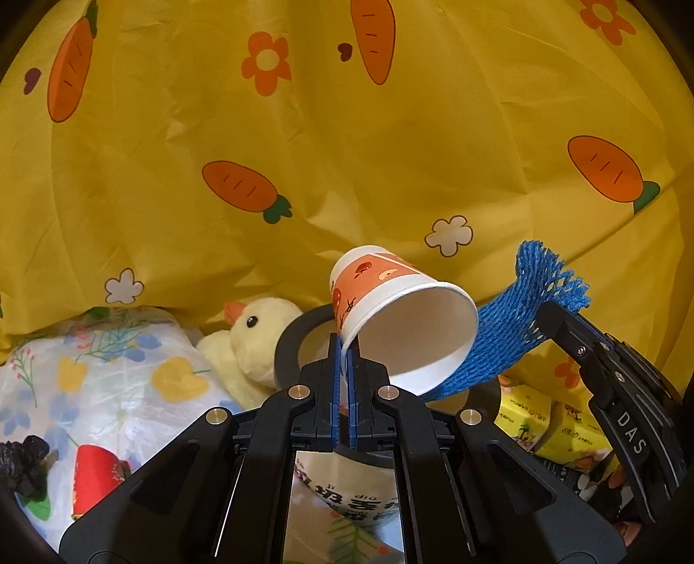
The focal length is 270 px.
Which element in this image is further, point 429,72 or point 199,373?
point 199,373

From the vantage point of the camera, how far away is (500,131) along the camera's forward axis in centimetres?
24.7

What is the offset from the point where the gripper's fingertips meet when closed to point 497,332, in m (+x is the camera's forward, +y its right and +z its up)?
(0.017, 0.100, -0.002)

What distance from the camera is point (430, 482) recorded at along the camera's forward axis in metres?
0.044

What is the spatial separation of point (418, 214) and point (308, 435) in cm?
33.9

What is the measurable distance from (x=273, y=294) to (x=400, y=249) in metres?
0.286

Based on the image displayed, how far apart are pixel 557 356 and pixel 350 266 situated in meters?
0.384

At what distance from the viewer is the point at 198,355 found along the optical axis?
32.0cm

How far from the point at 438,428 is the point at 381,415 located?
0.019 m

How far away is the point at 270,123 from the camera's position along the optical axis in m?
0.279

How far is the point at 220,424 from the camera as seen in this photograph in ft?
0.202

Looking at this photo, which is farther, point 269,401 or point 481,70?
point 481,70

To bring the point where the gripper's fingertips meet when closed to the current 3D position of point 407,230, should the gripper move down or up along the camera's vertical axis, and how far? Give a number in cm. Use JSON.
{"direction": "up", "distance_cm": 10.0}

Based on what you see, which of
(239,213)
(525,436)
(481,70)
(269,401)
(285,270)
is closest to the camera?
(269,401)

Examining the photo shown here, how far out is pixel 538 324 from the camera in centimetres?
11.8

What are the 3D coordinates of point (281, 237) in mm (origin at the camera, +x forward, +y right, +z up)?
(466, -113, 71)

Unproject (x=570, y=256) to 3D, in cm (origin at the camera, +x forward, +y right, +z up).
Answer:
(25.4, 30.2, 2.6)

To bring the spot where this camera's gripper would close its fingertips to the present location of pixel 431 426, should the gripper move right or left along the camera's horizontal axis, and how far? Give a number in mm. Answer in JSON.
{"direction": "right", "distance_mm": 25}

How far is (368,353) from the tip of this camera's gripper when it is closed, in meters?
0.031

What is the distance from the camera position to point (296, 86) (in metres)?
0.271

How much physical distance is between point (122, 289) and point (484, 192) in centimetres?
50.8

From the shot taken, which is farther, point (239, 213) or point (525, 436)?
point (239, 213)

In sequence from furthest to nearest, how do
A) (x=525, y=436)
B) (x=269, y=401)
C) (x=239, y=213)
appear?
(x=239, y=213)
(x=525, y=436)
(x=269, y=401)

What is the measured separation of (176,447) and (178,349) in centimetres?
33.1

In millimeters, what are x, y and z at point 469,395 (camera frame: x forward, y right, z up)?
(197, 111, -105)

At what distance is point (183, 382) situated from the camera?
0.890ft

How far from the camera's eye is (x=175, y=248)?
342mm
